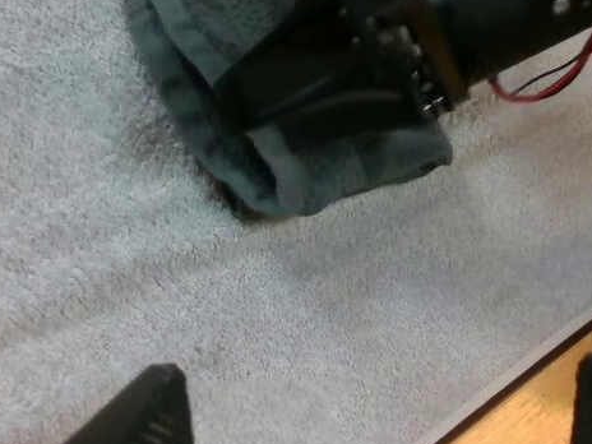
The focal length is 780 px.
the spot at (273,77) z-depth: 29.7 cm.
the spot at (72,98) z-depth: 36.7 cm.
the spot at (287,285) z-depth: 39.0 cm.
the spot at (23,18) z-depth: 36.8 cm.
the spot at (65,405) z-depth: 32.9 cm.
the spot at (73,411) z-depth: 32.9 cm.
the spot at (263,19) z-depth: 41.8 cm.
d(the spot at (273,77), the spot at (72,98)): 11.7 cm.
